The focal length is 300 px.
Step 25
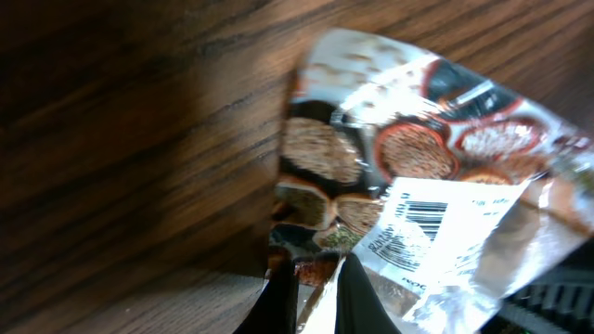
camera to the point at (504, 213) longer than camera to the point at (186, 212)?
yes
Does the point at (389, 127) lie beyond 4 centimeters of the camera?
yes
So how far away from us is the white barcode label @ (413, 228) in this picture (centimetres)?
around 8.9 centimeters
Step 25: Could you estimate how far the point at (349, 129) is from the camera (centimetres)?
around 7.0 centimeters
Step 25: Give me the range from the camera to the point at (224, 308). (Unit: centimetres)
around 8.8 centimeters
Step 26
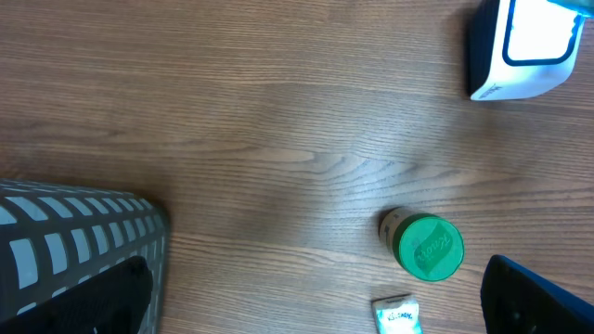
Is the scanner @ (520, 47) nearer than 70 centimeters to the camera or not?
yes
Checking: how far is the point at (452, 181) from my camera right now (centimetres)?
around 38.2 centimeters
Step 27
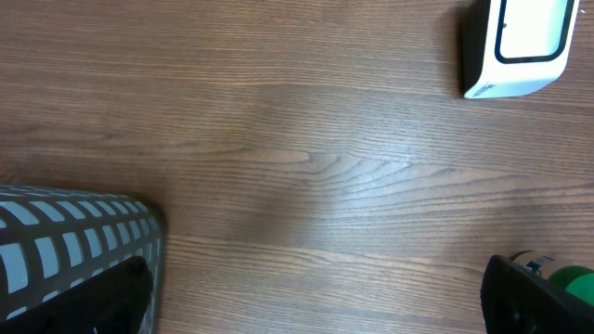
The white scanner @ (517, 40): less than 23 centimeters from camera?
no
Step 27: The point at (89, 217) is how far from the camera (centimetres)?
around 23.4 centimeters
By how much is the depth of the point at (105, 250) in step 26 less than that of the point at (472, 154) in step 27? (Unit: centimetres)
15.6 centimeters
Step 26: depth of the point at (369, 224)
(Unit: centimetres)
around 38.4 centimeters
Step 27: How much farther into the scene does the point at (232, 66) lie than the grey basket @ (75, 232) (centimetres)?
around 18.8 centimeters
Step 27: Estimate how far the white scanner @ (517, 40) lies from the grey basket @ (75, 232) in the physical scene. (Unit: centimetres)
around 43.6 centimeters
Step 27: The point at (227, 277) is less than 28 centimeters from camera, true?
no
